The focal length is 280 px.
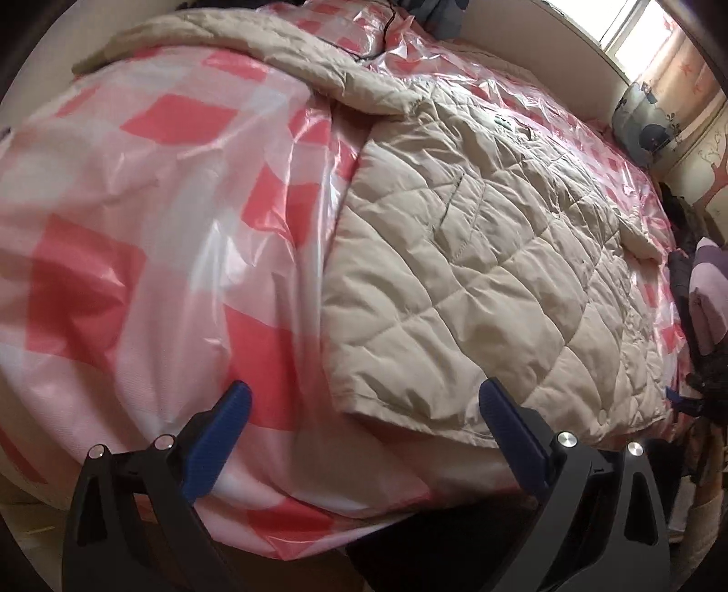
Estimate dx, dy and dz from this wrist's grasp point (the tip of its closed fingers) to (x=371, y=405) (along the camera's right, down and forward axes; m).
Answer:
(0.003, 0.017, 0.005)

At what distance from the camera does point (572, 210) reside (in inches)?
11.94

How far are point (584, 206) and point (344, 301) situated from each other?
1.375ft

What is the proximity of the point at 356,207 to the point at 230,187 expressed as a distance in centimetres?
10.0

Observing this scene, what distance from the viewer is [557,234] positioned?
25.7 cm

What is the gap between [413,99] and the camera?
0.901 feet

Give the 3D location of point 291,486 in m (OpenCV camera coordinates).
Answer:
(-0.037, 0.092, 0.117)

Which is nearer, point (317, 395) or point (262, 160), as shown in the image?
point (317, 395)

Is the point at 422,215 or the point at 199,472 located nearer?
the point at 199,472

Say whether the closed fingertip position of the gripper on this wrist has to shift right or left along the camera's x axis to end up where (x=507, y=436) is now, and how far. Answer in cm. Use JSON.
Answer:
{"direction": "right", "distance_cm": 5.0}

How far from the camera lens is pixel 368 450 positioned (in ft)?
0.440

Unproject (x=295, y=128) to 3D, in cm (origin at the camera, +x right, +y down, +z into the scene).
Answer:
(-6.1, -15.4, 20.4)

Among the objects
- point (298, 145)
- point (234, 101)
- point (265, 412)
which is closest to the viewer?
point (265, 412)

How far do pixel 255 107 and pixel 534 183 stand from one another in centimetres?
33.0

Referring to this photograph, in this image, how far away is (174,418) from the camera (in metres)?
0.088

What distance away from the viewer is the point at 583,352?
18.2cm

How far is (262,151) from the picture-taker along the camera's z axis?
0.167 m

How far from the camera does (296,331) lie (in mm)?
145

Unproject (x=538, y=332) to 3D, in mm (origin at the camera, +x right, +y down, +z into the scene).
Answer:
(131, 21, 182)

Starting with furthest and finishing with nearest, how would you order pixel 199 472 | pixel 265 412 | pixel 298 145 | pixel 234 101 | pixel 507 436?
pixel 298 145 → pixel 234 101 → pixel 265 412 → pixel 507 436 → pixel 199 472

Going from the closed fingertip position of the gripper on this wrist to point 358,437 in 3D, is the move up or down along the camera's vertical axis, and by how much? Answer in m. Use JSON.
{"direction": "down", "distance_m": 0.035}

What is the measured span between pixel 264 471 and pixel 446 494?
0.351ft

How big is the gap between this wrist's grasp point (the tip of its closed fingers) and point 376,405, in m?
0.019

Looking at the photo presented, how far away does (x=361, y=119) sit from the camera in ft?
0.917

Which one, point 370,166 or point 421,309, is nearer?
point 421,309

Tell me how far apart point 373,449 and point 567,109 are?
5.021ft

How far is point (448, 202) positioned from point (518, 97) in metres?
0.713
